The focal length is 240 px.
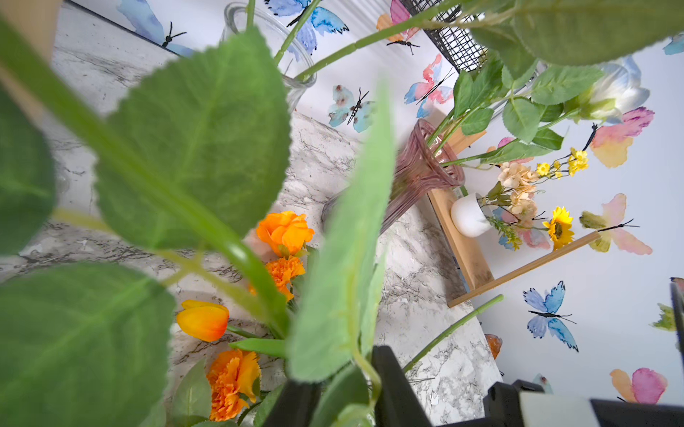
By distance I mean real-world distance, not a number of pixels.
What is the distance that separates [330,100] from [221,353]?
47.9 centimetres

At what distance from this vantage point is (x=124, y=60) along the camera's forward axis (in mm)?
330

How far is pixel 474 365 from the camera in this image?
1.698 ft

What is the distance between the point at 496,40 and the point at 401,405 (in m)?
0.166

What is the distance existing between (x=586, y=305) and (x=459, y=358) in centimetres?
33.4

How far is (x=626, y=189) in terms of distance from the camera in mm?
516

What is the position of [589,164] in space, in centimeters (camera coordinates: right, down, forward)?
(57.8, -10.7, 55.8)

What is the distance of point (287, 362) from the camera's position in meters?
0.065

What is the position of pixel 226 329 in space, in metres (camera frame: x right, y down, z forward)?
(-0.111, 0.105, 0.234)

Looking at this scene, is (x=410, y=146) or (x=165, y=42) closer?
(x=410, y=146)

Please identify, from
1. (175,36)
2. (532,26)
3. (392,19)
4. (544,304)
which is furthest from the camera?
(544,304)

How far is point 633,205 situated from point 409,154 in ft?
1.924

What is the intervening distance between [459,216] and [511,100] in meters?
0.332

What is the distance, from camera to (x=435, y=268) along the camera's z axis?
1.968 feet

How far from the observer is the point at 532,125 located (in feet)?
0.951

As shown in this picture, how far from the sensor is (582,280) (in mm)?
550

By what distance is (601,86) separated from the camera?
26.2 cm

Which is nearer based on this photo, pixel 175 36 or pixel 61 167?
pixel 61 167

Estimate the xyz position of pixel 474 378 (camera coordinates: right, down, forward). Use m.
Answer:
(0.275, 0.323, 0.494)

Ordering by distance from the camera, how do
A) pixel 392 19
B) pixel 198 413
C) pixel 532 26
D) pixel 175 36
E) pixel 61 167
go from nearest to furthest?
pixel 532 26
pixel 198 413
pixel 61 167
pixel 175 36
pixel 392 19

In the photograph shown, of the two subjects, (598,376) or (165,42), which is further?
(598,376)

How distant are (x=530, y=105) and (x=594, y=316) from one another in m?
0.543

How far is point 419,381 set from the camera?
0.397 metres
